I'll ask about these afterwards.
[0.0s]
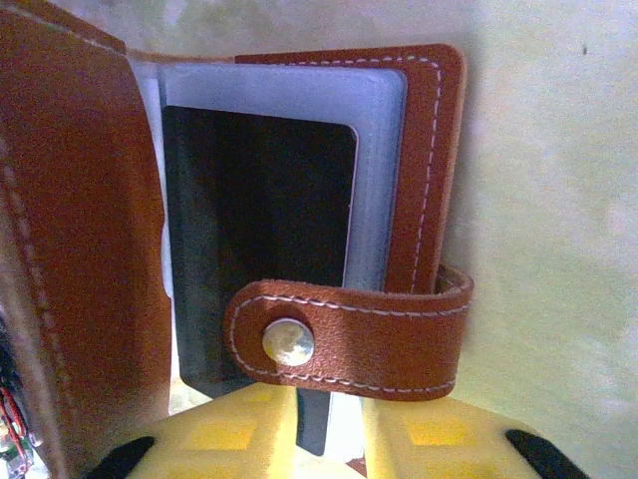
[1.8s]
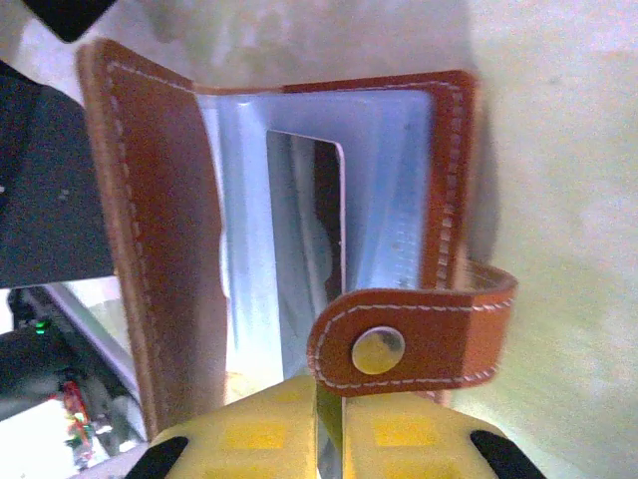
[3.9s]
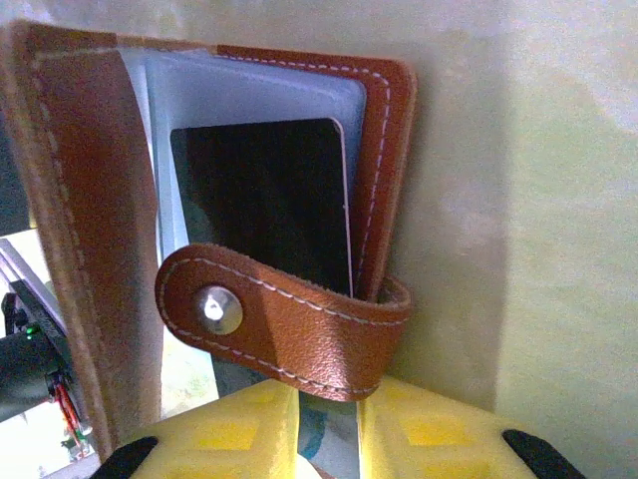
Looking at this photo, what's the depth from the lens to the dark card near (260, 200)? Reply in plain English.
I'd estimate 8.5 cm.
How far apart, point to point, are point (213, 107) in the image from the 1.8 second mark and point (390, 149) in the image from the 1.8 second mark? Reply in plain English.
My estimate is 6.8 cm.
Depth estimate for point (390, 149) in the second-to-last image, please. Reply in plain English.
Roughly 9.1 cm from the viewpoint.
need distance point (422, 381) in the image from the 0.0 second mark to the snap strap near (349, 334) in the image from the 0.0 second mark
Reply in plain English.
1.5 cm
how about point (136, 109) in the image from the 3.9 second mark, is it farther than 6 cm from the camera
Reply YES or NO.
YES
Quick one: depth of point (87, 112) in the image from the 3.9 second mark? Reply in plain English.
It's about 6.9 cm away.
